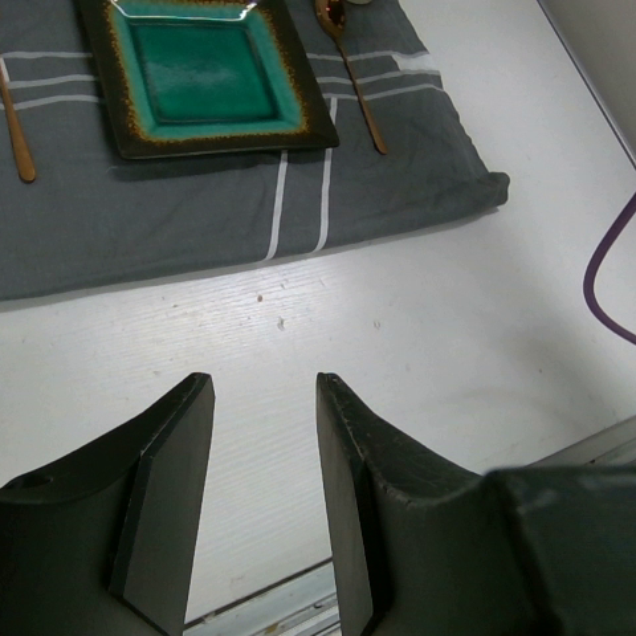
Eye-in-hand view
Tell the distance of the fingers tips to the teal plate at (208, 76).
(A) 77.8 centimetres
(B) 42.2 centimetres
B
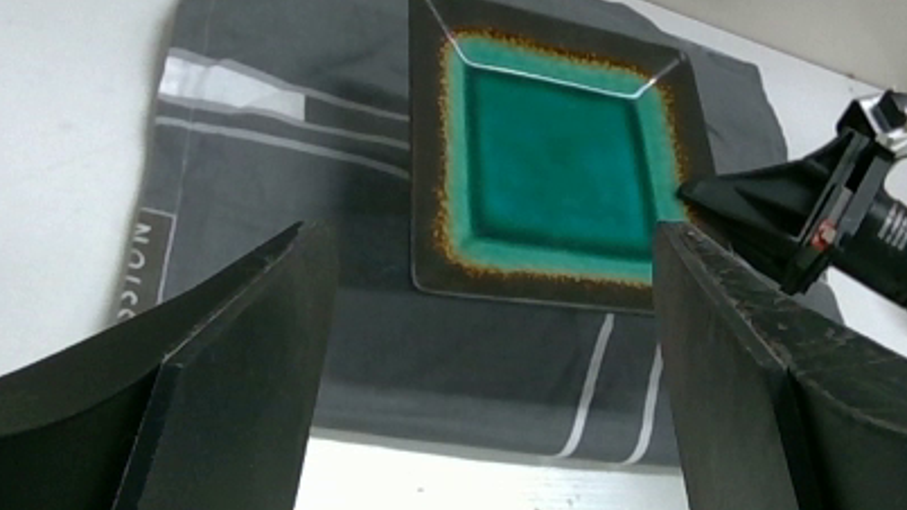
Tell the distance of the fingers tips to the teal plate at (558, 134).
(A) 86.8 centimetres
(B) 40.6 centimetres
B
